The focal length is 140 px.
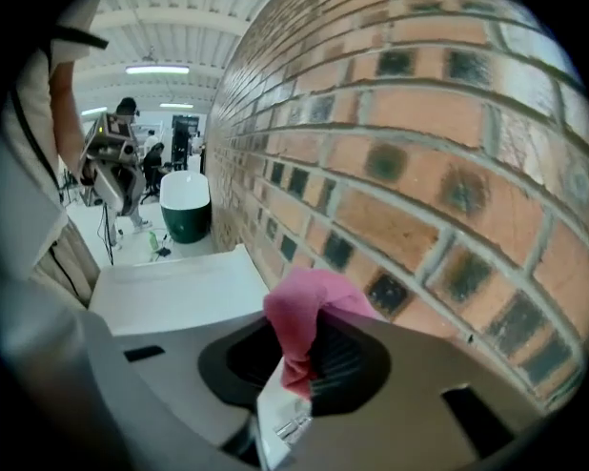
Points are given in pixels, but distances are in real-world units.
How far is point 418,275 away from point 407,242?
0.106 ft

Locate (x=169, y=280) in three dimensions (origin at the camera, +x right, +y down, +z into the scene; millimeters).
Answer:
(-387, 141, 352)

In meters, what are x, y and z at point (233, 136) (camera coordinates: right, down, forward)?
(-0.309, -0.491, 0.600)

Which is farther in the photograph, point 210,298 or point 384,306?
point 210,298

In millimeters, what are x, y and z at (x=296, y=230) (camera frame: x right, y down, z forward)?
(4, -9, 250)

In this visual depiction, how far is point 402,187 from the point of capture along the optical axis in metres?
0.110

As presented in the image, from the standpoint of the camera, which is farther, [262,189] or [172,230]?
[172,230]

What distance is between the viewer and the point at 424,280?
3.95 inches

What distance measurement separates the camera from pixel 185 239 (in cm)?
157.6

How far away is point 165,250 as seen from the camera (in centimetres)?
149.2

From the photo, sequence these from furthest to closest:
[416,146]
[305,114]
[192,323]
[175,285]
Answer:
[175,285] → [192,323] → [305,114] → [416,146]

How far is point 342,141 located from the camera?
0.502 ft

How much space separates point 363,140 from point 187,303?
0.507m

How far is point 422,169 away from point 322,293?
0.441ft

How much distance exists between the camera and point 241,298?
0.370 m

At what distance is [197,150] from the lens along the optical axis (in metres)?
3.122

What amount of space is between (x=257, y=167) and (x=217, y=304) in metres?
0.393

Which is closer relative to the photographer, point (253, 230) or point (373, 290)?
point (373, 290)

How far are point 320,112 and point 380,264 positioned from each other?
0.222m

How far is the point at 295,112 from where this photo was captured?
0.703 ft

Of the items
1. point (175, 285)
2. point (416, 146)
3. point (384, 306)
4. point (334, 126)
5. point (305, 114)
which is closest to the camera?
point (416, 146)

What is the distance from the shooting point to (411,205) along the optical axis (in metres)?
0.106

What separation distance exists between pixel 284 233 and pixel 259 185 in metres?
0.168
